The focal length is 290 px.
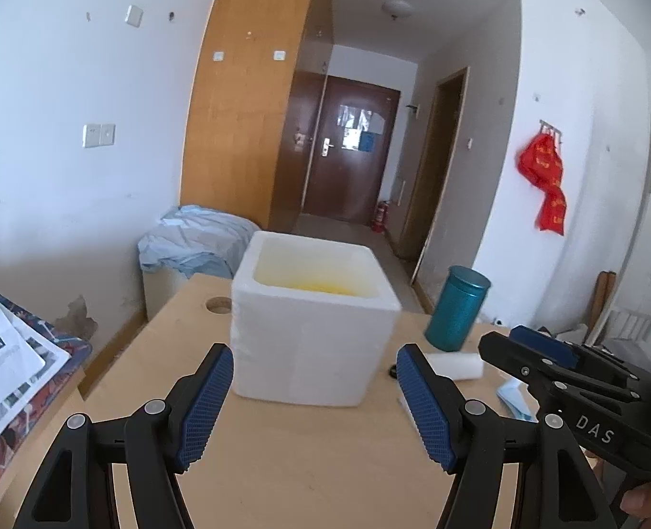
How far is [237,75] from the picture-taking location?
134.7 centimetres

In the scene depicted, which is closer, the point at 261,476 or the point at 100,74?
the point at 261,476

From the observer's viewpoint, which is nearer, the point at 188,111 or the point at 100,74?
the point at 100,74

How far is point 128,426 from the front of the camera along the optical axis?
59 mm

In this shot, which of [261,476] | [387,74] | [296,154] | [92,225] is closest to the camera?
[261,476]

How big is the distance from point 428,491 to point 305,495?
5.49 inches

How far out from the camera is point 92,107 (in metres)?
0.69

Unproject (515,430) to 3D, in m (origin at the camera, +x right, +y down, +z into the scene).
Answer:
(0.058, 0.049, 0.064)

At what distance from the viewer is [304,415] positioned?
32.8 centimetres

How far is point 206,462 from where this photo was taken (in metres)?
0.24

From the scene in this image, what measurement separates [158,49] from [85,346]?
132.4 cm

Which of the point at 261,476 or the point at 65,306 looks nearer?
the point at 261,476

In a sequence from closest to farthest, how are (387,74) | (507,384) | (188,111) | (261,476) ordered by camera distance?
1. (261,476)
2. (507,384)
3. (188,111)
4. (387,74)

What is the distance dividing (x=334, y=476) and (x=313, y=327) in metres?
0.17

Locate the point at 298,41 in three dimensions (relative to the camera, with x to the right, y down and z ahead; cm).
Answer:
(-13.6, -122.7, 127.3)

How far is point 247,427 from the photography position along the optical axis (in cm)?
29.4

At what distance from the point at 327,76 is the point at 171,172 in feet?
9.79

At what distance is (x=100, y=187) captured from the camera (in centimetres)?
87.6

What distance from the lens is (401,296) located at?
238.3cm

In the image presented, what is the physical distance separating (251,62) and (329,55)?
230.8cm

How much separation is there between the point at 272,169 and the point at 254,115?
33.5 cm

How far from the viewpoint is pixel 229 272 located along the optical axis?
4.212ft

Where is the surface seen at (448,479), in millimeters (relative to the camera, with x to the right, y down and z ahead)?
(149, 253, 257)
